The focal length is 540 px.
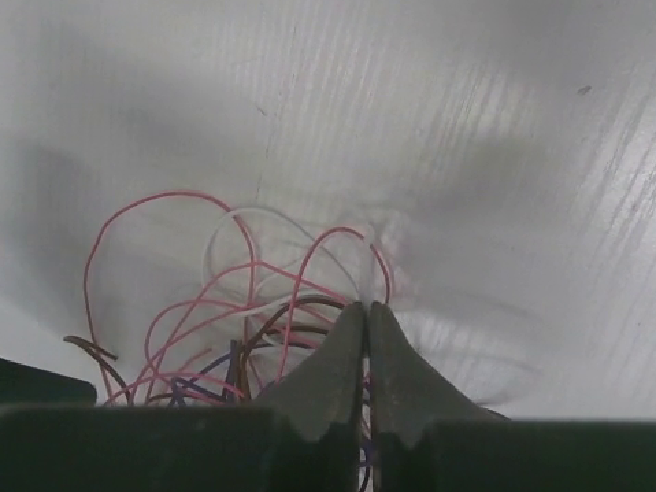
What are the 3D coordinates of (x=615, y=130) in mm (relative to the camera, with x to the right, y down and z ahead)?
(82, -33, 146)

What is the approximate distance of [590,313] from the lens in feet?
0.53

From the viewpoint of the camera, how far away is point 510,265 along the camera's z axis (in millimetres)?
166

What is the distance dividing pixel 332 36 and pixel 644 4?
8.8 centimetres

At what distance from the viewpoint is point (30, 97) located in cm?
21.6

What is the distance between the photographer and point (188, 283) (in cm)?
21.2

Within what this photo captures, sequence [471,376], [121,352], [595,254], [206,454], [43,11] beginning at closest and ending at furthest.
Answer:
[206,454]
[595,254]
[471,376]
[43,11]
[121,352]

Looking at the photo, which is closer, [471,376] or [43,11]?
[471,376]

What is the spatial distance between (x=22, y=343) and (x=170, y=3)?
0.17 metres

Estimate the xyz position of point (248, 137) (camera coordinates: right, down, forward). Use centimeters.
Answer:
(-2.6, -3.7, 18.7)

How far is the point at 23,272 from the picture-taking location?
0.24m

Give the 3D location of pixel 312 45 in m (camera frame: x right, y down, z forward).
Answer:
(-0.004, -0.063, 0.171)

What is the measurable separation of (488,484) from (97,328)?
0.23 metres

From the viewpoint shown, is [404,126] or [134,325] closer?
[404,126]

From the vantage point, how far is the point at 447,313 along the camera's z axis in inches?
7.00

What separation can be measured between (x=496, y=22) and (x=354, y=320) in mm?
93

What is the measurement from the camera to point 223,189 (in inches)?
7.71

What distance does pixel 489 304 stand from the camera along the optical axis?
172 mm

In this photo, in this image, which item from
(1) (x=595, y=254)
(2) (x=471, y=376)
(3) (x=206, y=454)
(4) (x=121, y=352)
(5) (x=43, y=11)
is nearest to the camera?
(3) (x=206, y=454)

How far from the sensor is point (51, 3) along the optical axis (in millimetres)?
202

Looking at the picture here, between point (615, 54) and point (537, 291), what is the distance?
0.235ft

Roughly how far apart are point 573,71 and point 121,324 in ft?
0.63

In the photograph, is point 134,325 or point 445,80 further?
point 134,325
